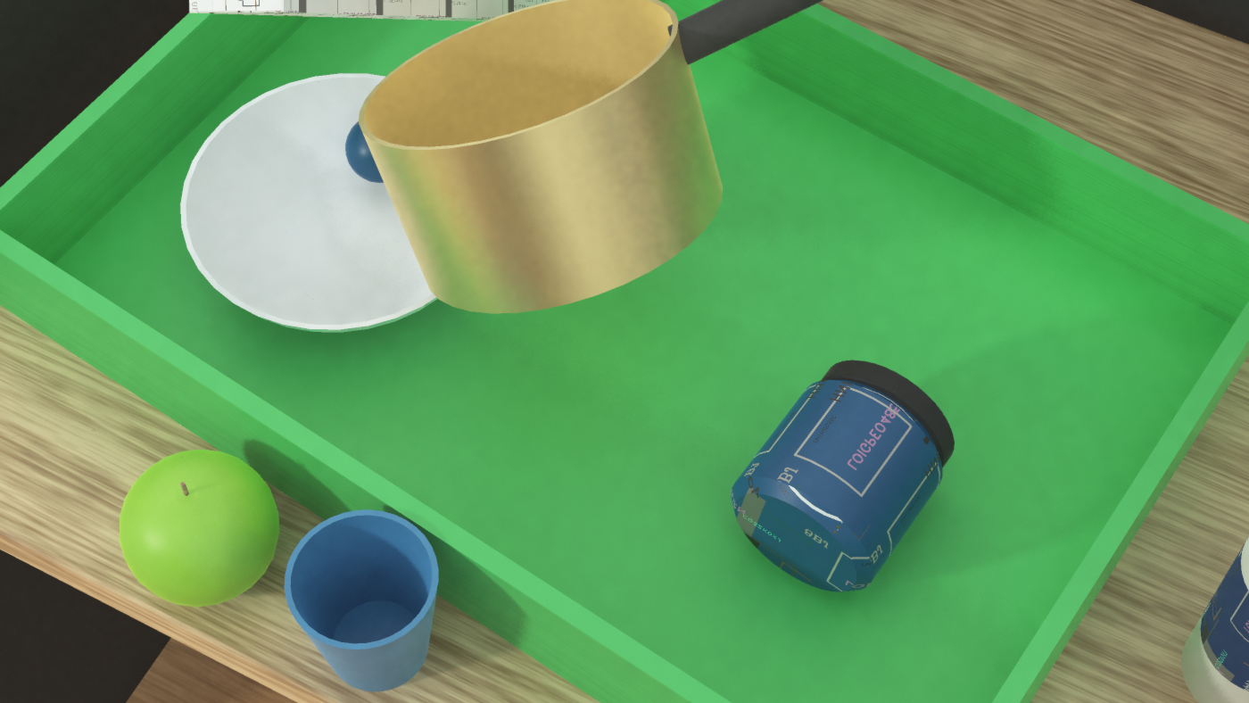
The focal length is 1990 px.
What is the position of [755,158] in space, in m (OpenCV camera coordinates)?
(0.078, -0.115, 1.186)

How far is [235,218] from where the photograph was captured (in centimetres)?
114.3

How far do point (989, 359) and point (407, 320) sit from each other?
12.91 inches

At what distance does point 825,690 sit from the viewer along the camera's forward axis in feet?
3.301

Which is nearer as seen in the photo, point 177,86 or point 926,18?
point 177,86

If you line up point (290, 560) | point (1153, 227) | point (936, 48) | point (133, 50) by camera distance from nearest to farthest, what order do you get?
1. point (290, 560)
2. point (1153, 227)
3. point (936, 48)
4. point (133, 50)

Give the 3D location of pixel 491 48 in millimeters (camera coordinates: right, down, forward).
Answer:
(-73, -165, 1085)

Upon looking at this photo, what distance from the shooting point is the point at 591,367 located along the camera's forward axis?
43.62 inches

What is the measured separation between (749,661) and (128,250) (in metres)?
0.434

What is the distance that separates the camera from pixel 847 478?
38.45 inches

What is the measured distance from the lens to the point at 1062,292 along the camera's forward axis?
1.136 metres

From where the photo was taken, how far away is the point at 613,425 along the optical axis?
1.088 metres

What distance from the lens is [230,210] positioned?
114.3cm

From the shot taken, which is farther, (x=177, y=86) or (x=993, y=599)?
(x=177, y=86)

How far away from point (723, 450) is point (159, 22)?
0.538 meters

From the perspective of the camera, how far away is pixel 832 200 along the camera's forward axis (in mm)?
1170

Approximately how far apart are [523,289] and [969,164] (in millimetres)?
319
